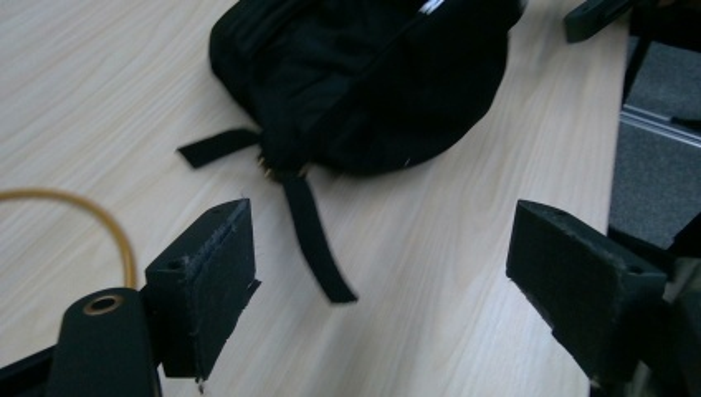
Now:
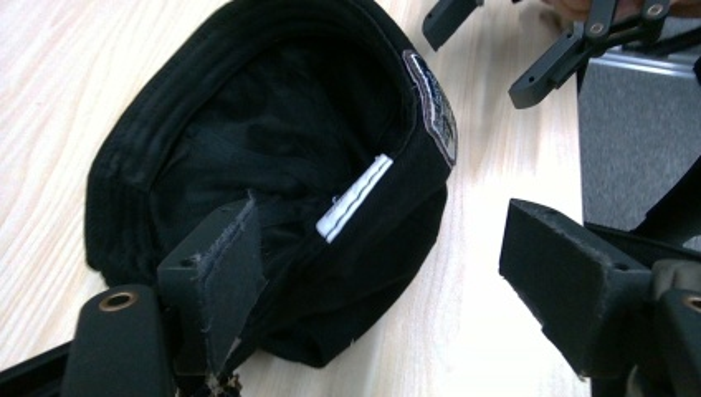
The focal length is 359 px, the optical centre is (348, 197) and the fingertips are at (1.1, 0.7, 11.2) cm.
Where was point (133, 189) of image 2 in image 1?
[240, 51]
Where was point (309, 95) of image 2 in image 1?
[391, 14]
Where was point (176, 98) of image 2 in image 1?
out of view
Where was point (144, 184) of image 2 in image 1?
[248, 53]
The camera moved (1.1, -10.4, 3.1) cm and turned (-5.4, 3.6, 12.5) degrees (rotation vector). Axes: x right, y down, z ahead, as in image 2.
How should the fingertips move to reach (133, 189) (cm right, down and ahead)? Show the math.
Match in image 1: (240, 51)
Lens distortion: small
Without the rotation = (240, 51) rotated by (5.4, -3.6, -12.5) degrees = (175, 38)
Shift in y = 38 - 189 = -151 px
Pixels from centre = 38 - 197 = -159 px
Depth = (focal length · move down - pixels from centre · move ahead) / shift = (359 · (-10.4) - (-159) · 3.1) / (-151) = (-3733.6 - (-492.9)) / (-151) = -3240.7 / (-151) = 21.5 cm
Right of the camera = (x - centre x) · depth / focal length = (133 - 348) · 21.5 / 359 = -12.9 cm
Down from the camera = (y - centre y) · depth / focal length = (189 - 197) · 21.5 / 359 = -0.5 cm
From the fingertips = (right, down, depth) - fingertips = (-12.9, -0.5, 21.5) - (1.1, 0.7, 11.2) = (-14.0, -1.2, 10.3) cm
Would closing now pinch that exact spot? no
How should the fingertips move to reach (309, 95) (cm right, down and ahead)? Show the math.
Match in image 1: (391, 14)
Lens distortion: small
Without the rotation = (391, 14) rotated by (5.4, -3.6, -12.5) degrees = (324, -33)
Shift in y = -33 - 95 = -128 px
Pixels from centre = -33 - 197 = -230 px
Depth = (focal length · move down - pixels from centre · move ahead) / shift = (359 · (-10.4) - (-230) · 3.1) / (-128) = (-3733.6 - (-713)) / (-128) = -3020.6 / (-128) = 23.6 cm
Right of the camera = (x - centre x) · depth / focal length = (309 - 348) · 23.6 / 359 = -2.6 cm
Down from the camera = (y - centre y) · depth / focal length = (95 - 197) · 23.6 / 359 = -6.7 cm
From the fingertips = (right, down, depth) - fingertips = (-2.6, -6.7, 23.6) - (1.1, 0.7, 11.2) = (-3.7, -7.4, 12.4) cm
Would closing now pinch that exact spot? no
